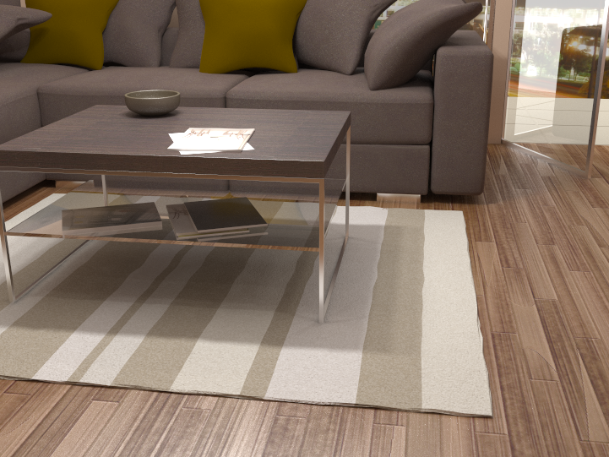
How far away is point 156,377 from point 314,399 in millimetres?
467

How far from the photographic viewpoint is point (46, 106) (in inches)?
152

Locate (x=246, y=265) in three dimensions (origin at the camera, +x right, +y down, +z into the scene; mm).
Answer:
(-230, 146, 2960)

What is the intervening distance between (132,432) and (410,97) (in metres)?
2.22

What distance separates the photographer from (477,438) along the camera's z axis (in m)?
1.88

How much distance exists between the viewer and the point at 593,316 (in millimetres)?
2537

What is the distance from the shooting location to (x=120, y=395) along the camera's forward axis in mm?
2082

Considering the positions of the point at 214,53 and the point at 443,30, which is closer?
the point at 443,30

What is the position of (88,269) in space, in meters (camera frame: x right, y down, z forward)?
(-0.84, 0.16, 2.93)

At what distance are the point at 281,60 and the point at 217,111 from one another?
115 centimetres

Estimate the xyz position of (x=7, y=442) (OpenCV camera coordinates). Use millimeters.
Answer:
(-743, 534, 1884)

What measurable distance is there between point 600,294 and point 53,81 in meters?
2.91

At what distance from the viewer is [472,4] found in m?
3.48

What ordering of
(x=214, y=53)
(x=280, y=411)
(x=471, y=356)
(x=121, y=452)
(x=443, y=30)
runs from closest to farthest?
1. (x=121, y=452)
2. (x=280, y=411)
3. (x=471, y=356)
4. (x=443, y=30)
5. (x=214, y=53)

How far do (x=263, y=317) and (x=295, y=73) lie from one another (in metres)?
2.00

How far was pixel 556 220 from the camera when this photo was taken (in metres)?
3.50

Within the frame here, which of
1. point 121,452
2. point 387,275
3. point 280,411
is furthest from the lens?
point 387,275

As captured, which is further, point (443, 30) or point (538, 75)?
point (538, 75)

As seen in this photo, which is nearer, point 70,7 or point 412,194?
point 412,194

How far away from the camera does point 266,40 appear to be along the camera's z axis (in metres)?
4.11

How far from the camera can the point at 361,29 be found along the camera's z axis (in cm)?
395

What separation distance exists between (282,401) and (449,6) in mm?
2262

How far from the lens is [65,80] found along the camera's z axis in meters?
3.97
